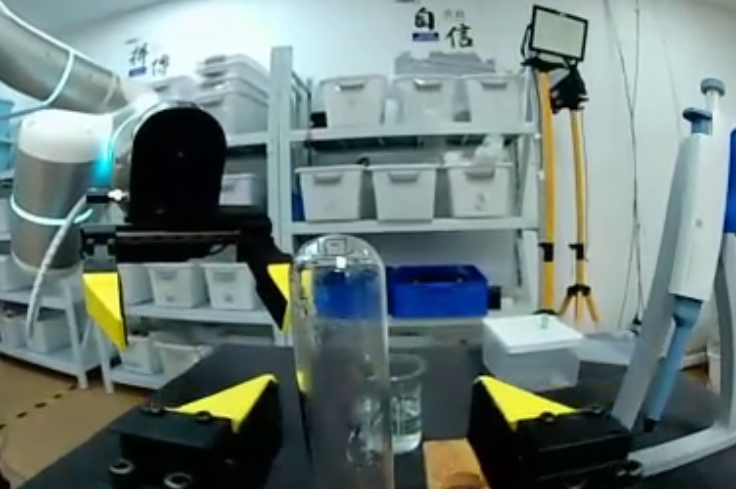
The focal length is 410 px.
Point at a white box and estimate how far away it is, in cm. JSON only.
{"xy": [402, 186], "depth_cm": 170.5}
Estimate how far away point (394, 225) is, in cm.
174.5
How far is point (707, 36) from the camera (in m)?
2.135
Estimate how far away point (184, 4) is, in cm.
239.4
